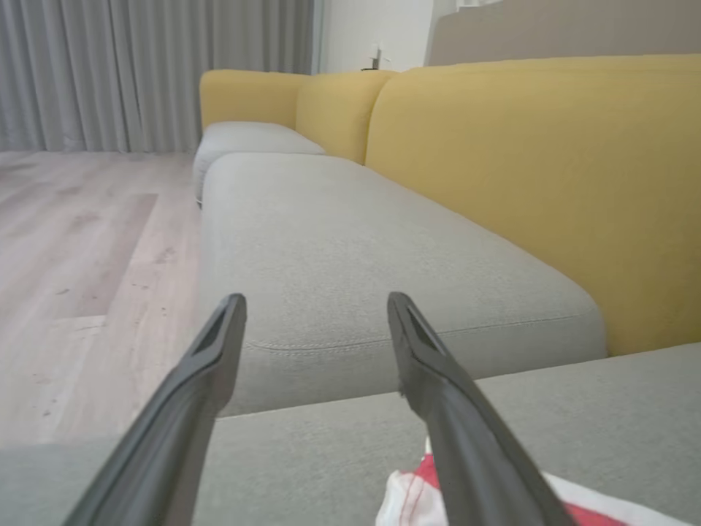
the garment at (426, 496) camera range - 189 mm
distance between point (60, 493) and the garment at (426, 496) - 198 mm
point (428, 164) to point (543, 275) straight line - 557 mm
